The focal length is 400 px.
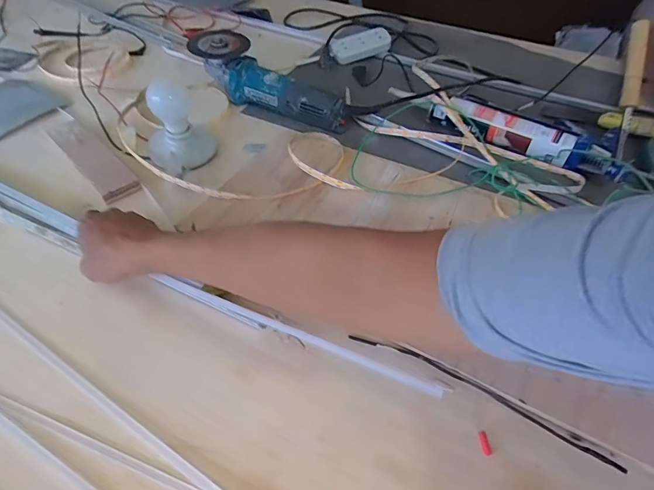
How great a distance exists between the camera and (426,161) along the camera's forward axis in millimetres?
618

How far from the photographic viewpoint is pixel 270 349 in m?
0.41

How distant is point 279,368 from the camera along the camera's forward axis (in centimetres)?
39.6

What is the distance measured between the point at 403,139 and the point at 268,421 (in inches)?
17.46

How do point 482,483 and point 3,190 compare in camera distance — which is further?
point 3,190

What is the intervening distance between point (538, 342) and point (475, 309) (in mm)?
34

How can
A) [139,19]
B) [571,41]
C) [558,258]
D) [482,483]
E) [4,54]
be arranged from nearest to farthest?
[558,258] < [482,483] < [4,54] < [139,19] < [571,41]

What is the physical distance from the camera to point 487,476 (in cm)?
33.7

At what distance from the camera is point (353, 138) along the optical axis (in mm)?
639

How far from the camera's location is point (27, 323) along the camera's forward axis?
16.63 inches

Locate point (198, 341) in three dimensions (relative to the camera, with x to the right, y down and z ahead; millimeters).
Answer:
(-133, 100, 413)

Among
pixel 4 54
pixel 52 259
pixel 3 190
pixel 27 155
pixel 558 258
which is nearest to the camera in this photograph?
pixel 558 258

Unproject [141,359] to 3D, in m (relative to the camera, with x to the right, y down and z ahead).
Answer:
(-0.186, 0.116, 0.402)

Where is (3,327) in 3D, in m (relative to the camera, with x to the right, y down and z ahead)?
(-0.340, 0.087, 0.419)

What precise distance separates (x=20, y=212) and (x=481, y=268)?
1.802 ft

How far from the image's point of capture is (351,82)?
0.74 m

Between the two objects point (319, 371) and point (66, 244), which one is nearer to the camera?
point (319, 371)

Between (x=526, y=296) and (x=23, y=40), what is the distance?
1.02 metres

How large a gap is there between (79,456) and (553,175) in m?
0.65

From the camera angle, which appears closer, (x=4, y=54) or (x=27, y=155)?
(x=27, y=155)

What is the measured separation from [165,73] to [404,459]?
73.5 cm

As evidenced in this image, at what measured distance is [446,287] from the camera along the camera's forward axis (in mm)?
223

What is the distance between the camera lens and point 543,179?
54.7 cm
